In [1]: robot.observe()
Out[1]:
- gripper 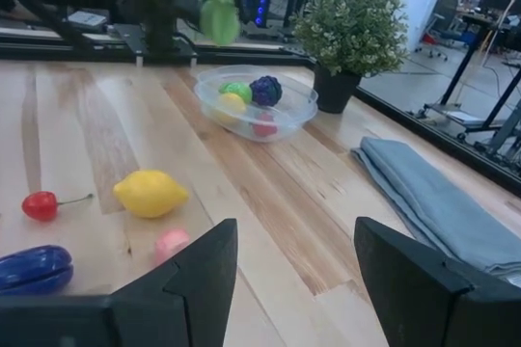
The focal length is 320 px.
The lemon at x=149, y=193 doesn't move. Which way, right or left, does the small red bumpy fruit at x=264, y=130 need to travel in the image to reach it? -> left
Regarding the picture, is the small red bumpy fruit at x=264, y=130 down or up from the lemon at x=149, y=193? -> up
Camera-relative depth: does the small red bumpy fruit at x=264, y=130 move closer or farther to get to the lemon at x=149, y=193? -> closer
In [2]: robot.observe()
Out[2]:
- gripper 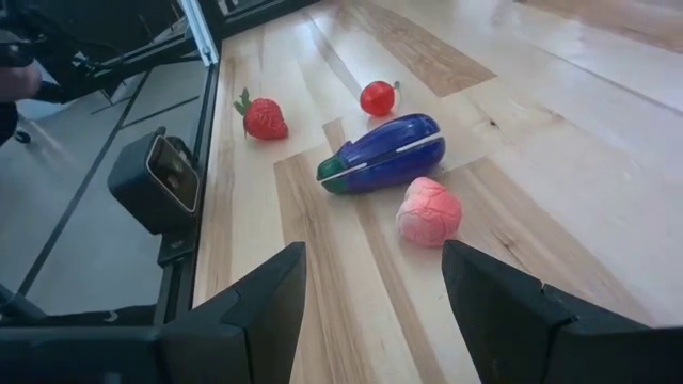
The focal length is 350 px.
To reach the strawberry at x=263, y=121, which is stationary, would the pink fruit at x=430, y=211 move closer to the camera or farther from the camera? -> farther
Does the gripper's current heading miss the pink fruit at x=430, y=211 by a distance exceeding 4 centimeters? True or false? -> false
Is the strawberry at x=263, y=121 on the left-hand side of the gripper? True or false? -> true
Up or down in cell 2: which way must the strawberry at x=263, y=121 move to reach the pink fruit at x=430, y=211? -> down
